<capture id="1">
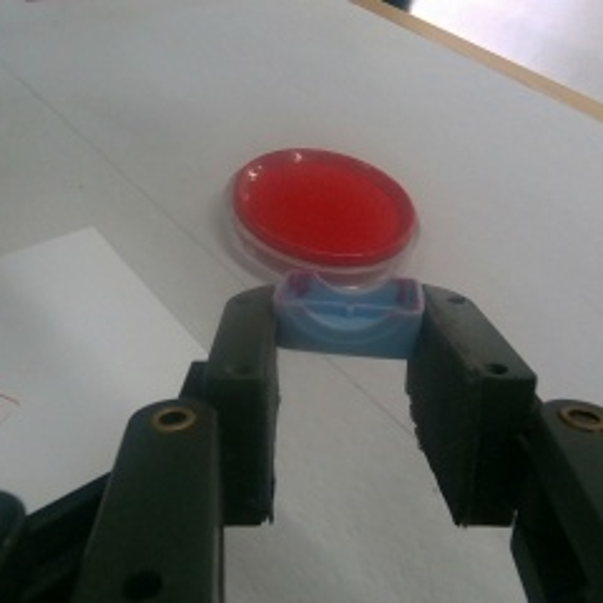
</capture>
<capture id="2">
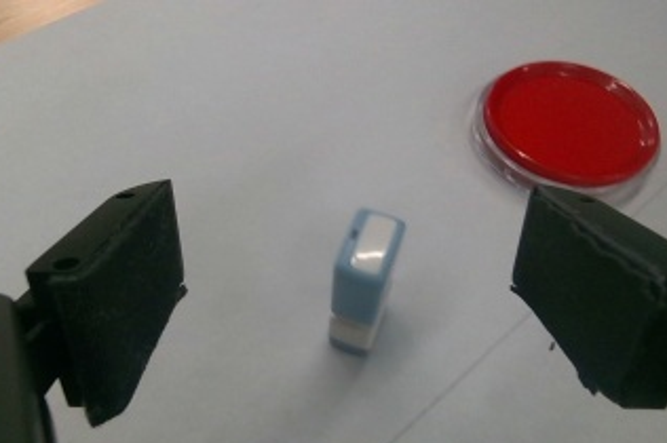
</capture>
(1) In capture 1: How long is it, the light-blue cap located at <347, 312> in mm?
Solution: Approximately 22 millimeters.
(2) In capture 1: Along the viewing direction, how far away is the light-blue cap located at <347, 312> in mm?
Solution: It's 83 millimeters away.
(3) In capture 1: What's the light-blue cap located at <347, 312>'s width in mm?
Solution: That'd be about 10 millimeters.
